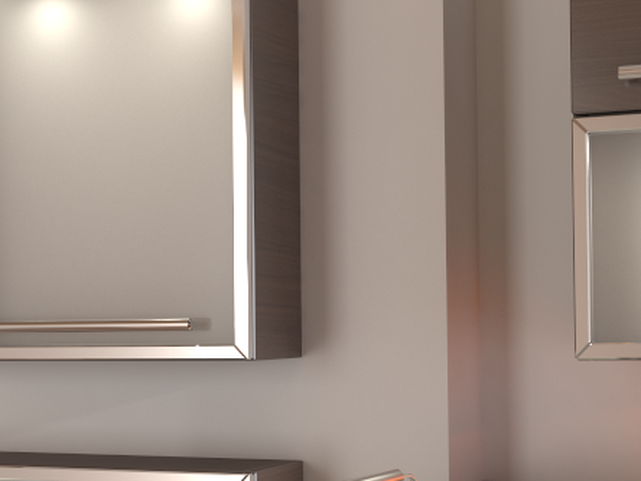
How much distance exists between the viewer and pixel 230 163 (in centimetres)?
176

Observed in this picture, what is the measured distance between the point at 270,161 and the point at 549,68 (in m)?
0.44

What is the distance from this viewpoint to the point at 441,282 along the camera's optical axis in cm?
179

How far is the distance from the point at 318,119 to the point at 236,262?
10.9 inches

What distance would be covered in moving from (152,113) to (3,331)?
38cm

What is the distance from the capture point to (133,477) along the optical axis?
5.88 ft

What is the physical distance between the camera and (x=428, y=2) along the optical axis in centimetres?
182

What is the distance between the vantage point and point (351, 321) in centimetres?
185

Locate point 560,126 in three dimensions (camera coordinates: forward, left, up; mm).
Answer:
(1885, -356, 169)

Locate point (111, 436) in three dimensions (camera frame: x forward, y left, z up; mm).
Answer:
(2008, 324, -306)

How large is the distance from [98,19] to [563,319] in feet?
2.62

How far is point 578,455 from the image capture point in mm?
1845

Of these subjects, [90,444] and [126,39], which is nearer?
[126,39]

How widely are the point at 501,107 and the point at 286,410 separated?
0.56 meters

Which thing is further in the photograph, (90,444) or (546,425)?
(90,444)

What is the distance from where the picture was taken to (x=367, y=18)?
6.11 feet

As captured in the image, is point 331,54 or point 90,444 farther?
point 90,444

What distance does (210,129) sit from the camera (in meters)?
1.78

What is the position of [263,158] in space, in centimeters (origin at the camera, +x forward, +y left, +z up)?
(179, 8, 11)

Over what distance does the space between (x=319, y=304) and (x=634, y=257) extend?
519 mm

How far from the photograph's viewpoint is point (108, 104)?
1.85 m
